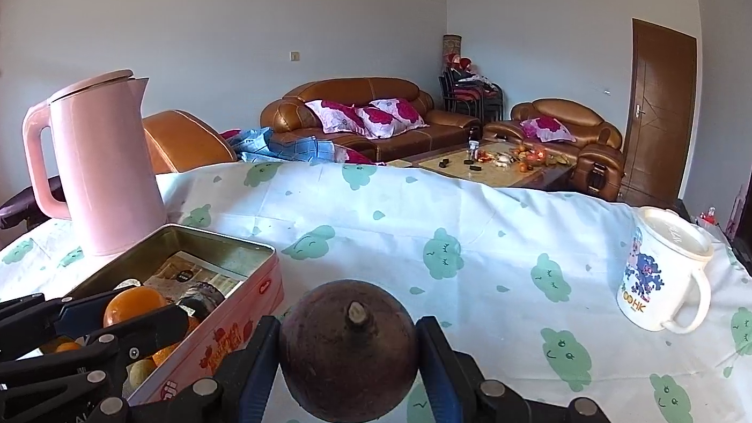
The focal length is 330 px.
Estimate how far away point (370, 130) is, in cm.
251.8
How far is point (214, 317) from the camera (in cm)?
20.4
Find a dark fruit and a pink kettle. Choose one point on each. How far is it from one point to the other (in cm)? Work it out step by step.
Dark fruit: at (346, 339), depth ≈ 9.4 cm
Pink kettle: at (114, 204), depth ≈ 32.3 cm
Gap in the image plane ≈ 28.6 cm
Depth gap = 32.3 − 9.4 = 22.9 cm
Straight-line distance = √(gap in the image plane² + depth gap²) = √(28.6² + 22.9²) = 36.6 cm
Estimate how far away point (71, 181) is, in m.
0.291
